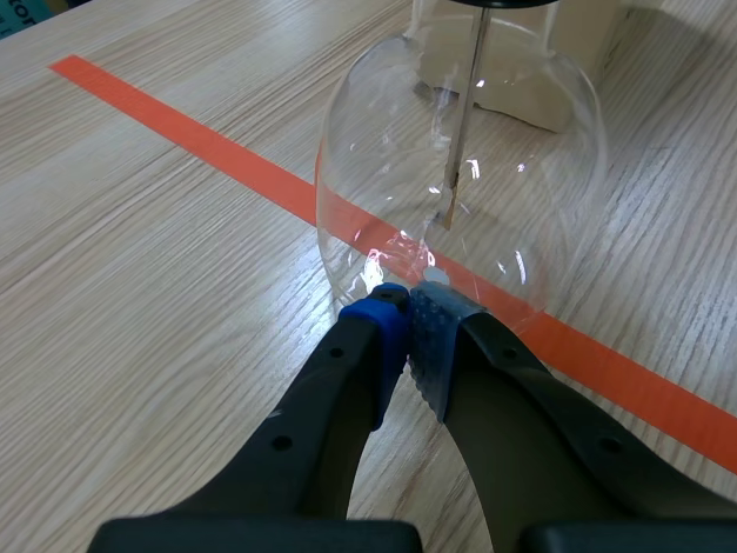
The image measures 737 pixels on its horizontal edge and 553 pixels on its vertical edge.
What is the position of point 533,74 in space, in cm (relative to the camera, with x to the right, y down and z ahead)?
(8.5, -10.4, 23.7)

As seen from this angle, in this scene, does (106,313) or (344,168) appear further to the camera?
(344,168)

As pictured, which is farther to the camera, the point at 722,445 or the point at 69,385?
the point at 69,385

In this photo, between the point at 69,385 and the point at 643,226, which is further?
the point at 643,226

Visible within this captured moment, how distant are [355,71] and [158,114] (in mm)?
119

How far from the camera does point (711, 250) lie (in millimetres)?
199

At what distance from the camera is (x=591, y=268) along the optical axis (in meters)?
0.195

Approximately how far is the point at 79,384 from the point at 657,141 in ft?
0.960

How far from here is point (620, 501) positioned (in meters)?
0.066

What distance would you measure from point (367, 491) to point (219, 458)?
0.167 feet

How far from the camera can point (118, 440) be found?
0.158 metres

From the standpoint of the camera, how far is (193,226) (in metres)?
0.216

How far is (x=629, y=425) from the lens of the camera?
15.5 centimetres

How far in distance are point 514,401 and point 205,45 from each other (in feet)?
1.035

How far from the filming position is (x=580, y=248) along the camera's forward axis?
201mm

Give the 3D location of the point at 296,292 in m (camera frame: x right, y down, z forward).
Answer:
(-0.030, 0.007, 0.193)

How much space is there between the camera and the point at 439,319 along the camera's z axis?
0.126 meters
